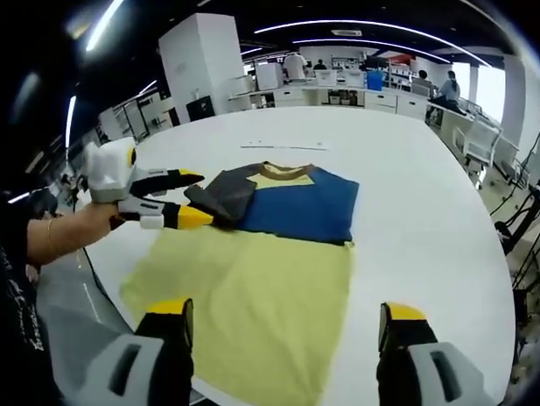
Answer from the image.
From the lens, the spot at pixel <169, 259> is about 27.9 centimeters away.
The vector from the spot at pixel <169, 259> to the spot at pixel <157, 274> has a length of 3.4 centimeters.
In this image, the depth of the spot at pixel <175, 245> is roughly 30.4 centimeters.
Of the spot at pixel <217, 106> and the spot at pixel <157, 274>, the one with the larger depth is the spot at pixel <217, 106>.
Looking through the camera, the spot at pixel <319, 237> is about 25.9 centimeters away.
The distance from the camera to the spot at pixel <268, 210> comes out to 32.3 centimeters.
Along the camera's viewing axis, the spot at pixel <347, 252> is 23.0 centimeters out.
